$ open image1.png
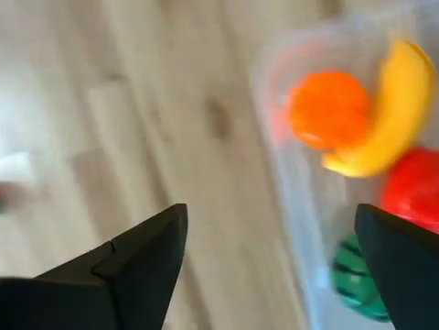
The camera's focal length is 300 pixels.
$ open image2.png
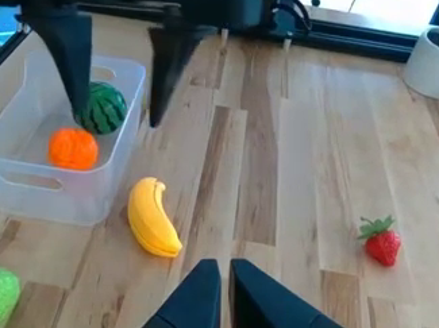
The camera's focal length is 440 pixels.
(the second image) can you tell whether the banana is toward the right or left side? left
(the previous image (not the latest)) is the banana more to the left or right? right
